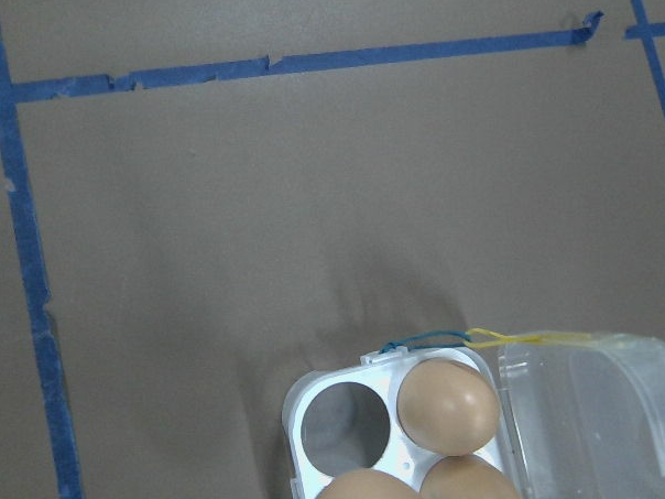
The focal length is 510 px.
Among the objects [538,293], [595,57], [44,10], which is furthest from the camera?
[595,57]

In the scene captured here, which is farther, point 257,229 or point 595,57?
point 595,57

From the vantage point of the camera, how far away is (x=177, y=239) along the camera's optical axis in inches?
10.01

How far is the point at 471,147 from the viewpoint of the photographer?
0.304 metres

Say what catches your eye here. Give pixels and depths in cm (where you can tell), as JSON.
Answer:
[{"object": "held egg", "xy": [363, 498], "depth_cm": 15.7}, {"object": "yellow thread", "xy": [523, 336]}]

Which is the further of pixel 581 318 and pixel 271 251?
pixel 581 318

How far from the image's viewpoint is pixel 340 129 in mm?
285

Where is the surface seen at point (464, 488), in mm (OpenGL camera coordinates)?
(58, -106, -224)

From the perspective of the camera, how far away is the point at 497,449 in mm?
246

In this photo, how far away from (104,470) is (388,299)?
15.9cm

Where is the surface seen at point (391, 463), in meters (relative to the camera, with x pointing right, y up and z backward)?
(0.027, -0.099, -0.236)

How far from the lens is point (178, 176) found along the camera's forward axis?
0.259 metres

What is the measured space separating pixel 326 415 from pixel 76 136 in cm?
18.4

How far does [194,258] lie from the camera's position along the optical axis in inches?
10.04

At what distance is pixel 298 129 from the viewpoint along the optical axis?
0.913ft

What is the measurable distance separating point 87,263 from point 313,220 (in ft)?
0.367

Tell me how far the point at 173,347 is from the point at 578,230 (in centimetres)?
24.5

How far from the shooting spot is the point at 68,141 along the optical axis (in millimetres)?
248
